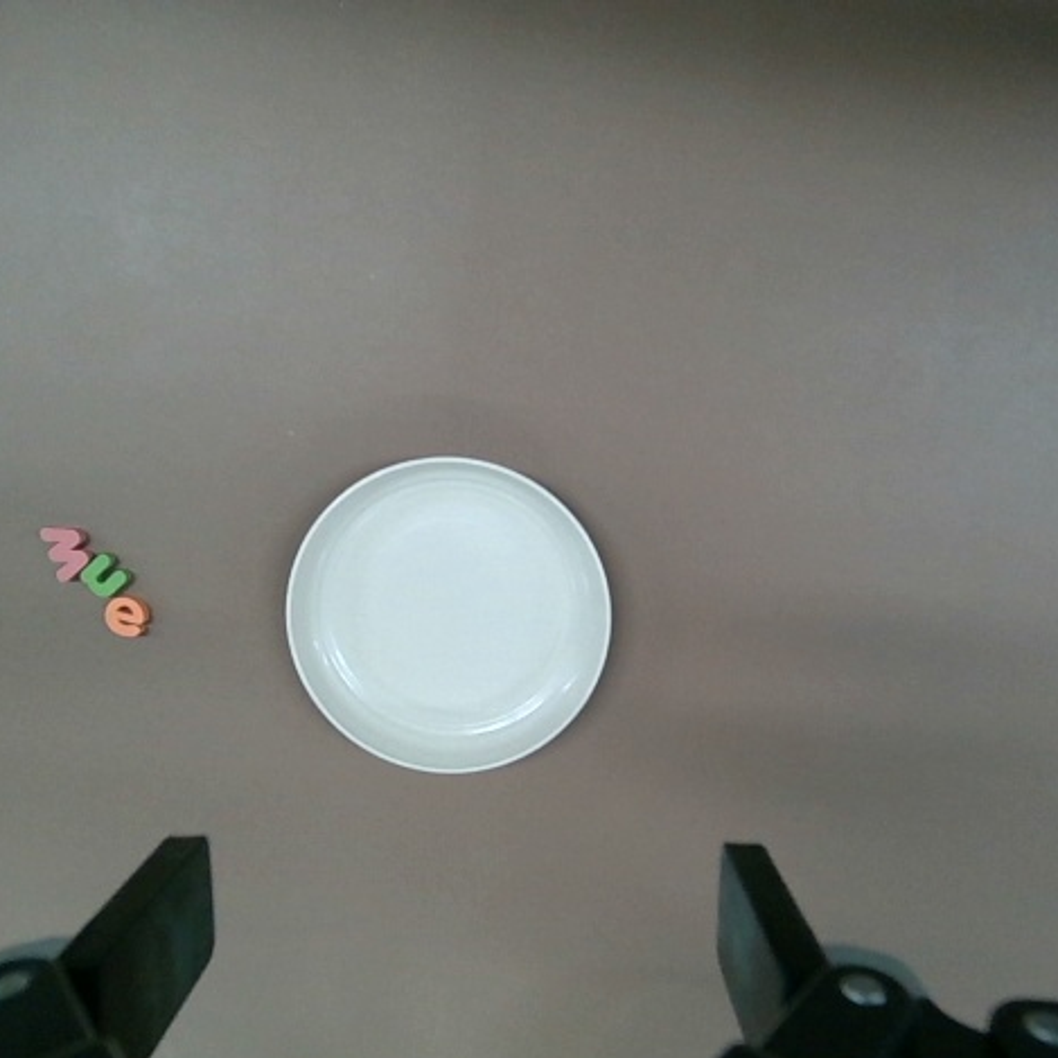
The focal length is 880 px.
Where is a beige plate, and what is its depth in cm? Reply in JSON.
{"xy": [452, 614], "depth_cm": 55.3}
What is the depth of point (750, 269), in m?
0.52
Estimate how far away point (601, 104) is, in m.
0.51
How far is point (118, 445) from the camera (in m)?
0.55
